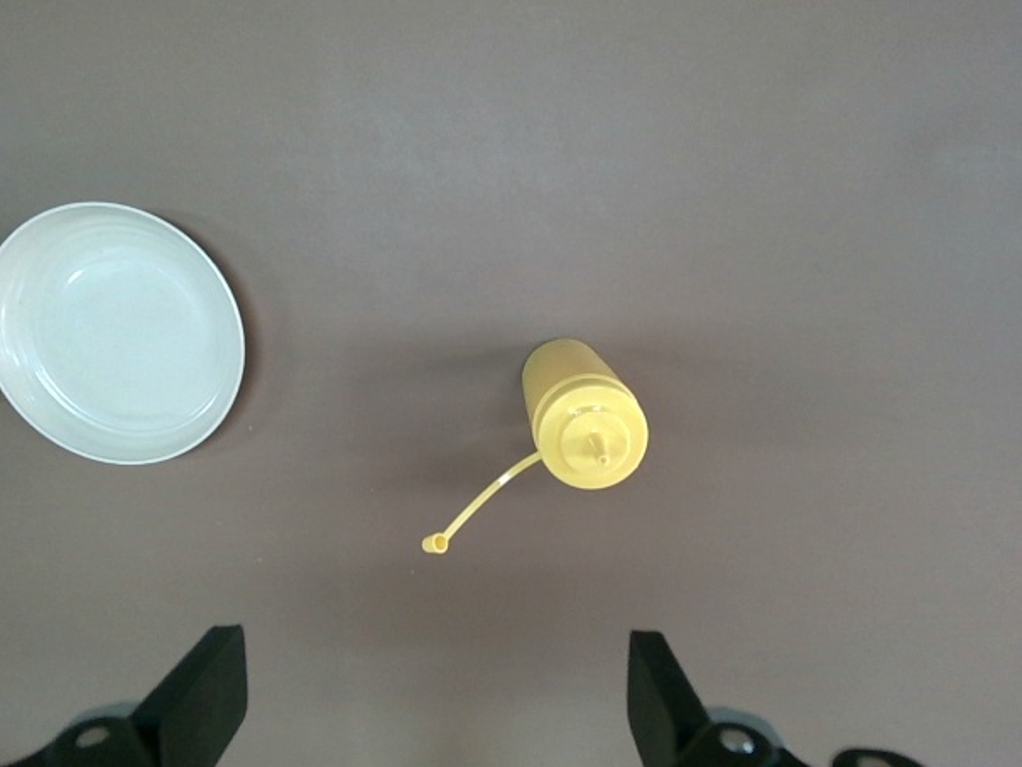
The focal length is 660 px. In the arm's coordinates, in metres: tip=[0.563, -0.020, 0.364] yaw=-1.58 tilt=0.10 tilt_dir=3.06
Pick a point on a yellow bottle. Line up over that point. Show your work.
Yellow bottle: at (588, 421)
Spot straight below the gripper: (470, 382)
Gap right in the image ≈ 0.068 m
Gap up in the image ≈ 0.010 m (as if seen from straight overhead; perspective puts the point's pixel below the landing spot)
Image right, in the arm's axes = (cos(yaw), sin(yaw)) = (cos(-1.58), sin(-1.58)) = (-0.009, -1.000)
Image up, in the arm's axes = (-sin(yaw), cos(yaw)) = (1.000, -0.009)
Move = gap right × image right + gap up × image up = 0.068 × (-0.009, -1.000) + 0.010 × (1.000, -0.009) = (0.009, -0.068) m
New position = tip + move = (0.563, -0.020) + (0.009, -0.068) = (0.572, -0.088) m
Length of the move = √(0.009² + (-0.068)²) = 0.069 m
Already lined up (within 0.02 m)? 0.069 ≥ 0.02, so no
